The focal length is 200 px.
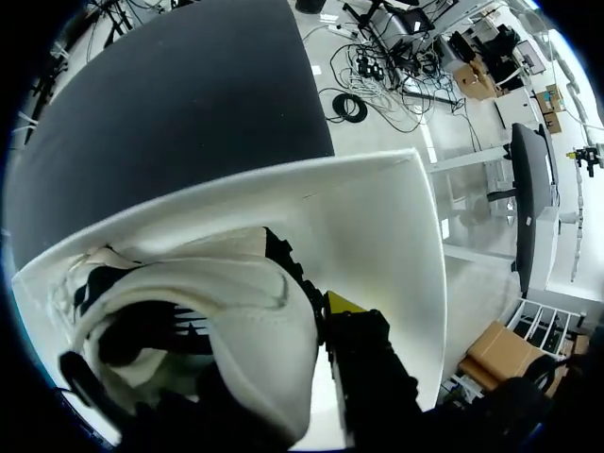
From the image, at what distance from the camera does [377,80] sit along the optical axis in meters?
1.002

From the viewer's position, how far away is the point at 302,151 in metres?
0.179

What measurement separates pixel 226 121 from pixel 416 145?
129.8cm

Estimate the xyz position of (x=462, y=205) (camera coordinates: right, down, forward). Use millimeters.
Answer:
(1155, -127, 1129)

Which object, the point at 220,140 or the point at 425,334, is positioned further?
the point at 220,140

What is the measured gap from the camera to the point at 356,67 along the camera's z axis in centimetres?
95.9

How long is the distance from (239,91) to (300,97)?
0.065 m

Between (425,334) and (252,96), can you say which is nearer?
(425,334)

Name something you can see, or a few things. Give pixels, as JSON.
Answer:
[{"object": "white shoe", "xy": [235, 310]}]

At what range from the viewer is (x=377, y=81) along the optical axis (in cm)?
100.4

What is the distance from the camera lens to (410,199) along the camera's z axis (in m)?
0.052

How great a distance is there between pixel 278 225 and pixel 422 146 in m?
1.338

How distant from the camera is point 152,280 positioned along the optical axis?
0.228 feet

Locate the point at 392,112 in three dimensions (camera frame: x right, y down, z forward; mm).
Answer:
(550, -702, 1049)

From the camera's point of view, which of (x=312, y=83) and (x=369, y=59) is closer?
(x=312, y=83)

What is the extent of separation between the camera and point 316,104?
18.2 cm

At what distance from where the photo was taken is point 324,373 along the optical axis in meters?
0.192

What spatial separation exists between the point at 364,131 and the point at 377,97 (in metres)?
0.298
